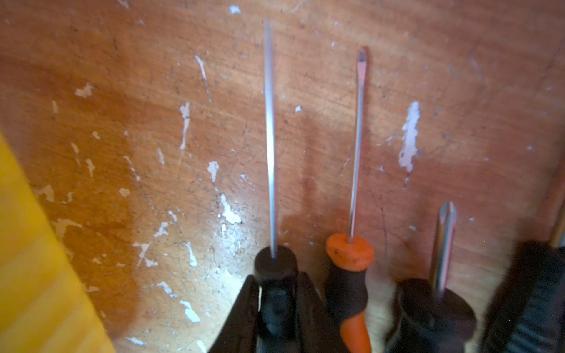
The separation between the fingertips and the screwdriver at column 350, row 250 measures 39 mm.
